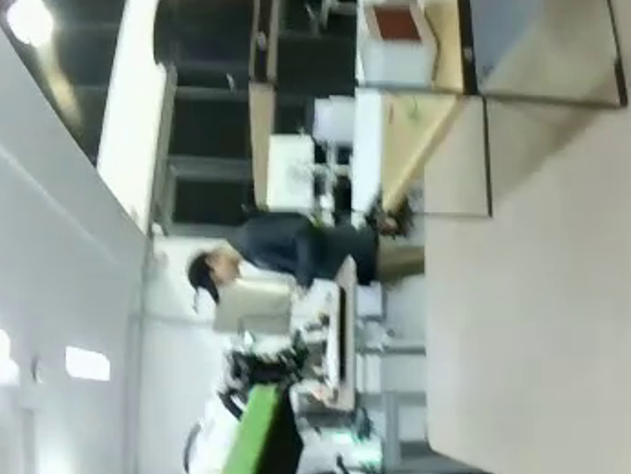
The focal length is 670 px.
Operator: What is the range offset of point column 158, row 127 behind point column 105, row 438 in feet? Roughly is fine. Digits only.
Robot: 5
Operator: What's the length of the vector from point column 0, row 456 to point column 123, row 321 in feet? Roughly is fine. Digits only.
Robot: 10
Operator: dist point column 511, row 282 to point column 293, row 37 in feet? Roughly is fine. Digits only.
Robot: 22
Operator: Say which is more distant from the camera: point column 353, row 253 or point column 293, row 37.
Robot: point column 293, row 37
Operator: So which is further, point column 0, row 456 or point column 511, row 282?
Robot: point column 0, row 456
